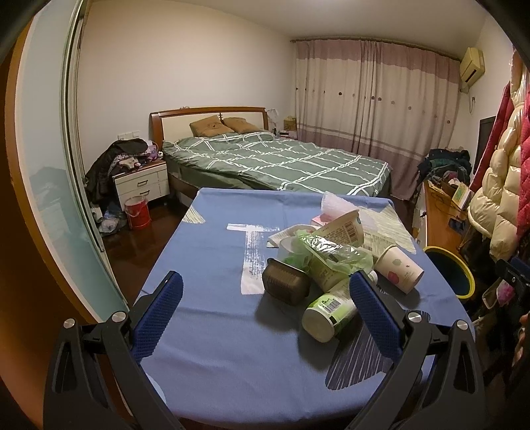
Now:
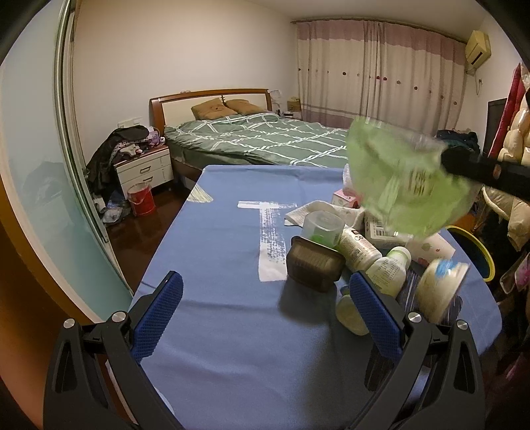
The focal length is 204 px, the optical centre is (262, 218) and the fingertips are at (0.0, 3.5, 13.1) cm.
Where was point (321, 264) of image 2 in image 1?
[290, 281]
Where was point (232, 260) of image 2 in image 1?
[219, 276]
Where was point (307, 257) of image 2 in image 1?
[279, 276]
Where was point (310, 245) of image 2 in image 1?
[281, 266]
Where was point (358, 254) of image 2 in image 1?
[325, 274]
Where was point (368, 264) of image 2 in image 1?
[334, 282]
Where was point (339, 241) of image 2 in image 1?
[308, 263]
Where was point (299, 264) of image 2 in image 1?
[272, 281]
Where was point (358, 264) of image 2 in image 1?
[325, 283]
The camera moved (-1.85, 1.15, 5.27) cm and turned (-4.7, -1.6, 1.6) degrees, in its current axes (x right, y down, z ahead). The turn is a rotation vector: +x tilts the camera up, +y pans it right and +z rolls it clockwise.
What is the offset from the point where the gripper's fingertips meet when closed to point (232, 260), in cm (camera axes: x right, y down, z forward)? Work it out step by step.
Match in image 1: (219, 276)
Lens distortion: small
With the camera's turn undone = (219, 276) rotated by (4.7, 1.6, -1.6) degrees = (227, 259)
Disparity in x = 227 - 232 = -5 px, too small to triangulate
Estimated depth ≈ 28.6 cm
Right of the camera ≈ -4.3 cm
Down from the camera ≈ 6.1 cm
From the fingertips = (right, down, depth) - fingertips = (-4.3, 6.1, 28.6) - (0.0, 3.5, 13.1) = (-4.3, 2.6, 15.5) cm
Would the fingertips close on that exact spot? no
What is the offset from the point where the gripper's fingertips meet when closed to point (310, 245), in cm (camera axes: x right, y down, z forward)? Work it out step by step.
Match in image 1: (281, 266)
Lens distortion: small
With the camera's turn undone = (281, 266) rotated by (4.7, 1.6, -1.6) degrees = (288, 248)
Disparity in x = 288 - 310 = -22 px
Pixels from centre = 288 - 262 = 26 px
Depth = (focal length * move right - pixels from centre * move ahead) / disparity = (204 * (-1.85) - 26 * 5.27) / (-22) = (-377.4 - 137.02) / (-22) = -514.42 / (-22) = 23.4 cm
Right of the camera = (x - centre x) * depth / focal length = (310 - 262) * 23.4 / 204 = 5.5 cm
Down from the camera = (y - centre y) * depth / focal length = (245 - 218) * 23.4 / 204 = 3.1 cm
From the fingertips = (right, down, depth) - fingertips = (5.5, 3.1, 23.4) - (0.0, 3.5, 13.1) = (5.5, -0.4, 10.3) cm
Would the fingertips close on that exact spot? no
